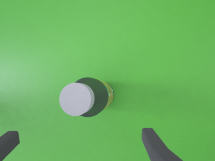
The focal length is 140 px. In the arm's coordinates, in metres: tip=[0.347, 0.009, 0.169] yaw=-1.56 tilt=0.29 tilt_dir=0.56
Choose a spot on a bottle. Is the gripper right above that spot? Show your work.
Bottle: pixel (85, 98)
Spot straight below the gripper: (105, 111)
Offset right in the image ≈ 0.002 m
Offset up in the image ≈ 0.031 m
Image right, in the arm's axes = (cos(yaw), sin(yaw)) = (cos(-1.56), sin(-1.56)) = (0.011, -1.000)
Image up, in the arm's axes = (-sin(yaw), cos(yaw)) = (1.000, 0.011)
Move = offset right × image right + offset up × image up = 0.002 × (0.011, -1.000) + 0.031 × (1.000, 0.011) = (0.031, -0.002) m
Target = tip + move = (0.347, 0.009) + (0.031, -0.002) = (0.378, 0.007) m
Length of the move = √(0.031² + (-0.002)²) = 0.031 m
Lined up (within 0.02 m)? 0.031 ≥ 0.02, so no
